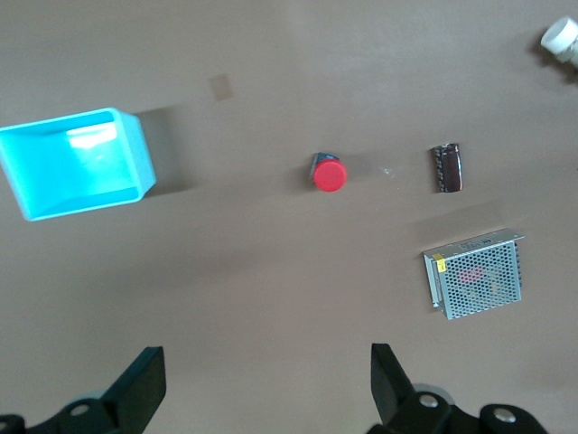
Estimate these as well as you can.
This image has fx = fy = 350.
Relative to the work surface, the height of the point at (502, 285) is 0.037 m.
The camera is 0.481 m above the work surface.
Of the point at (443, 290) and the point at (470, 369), the point at (470, 369) is lower.
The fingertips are 0.341 m off the work surface.
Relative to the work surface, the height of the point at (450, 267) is 0.037 m.
